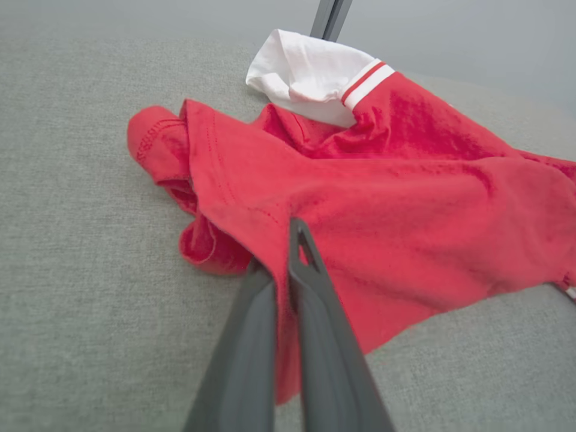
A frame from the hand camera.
quick q: the point at (349,209) under 0.3m from the cam? Yes or no?
Yes.

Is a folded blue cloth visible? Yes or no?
No.

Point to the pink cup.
Pink cup not visible.

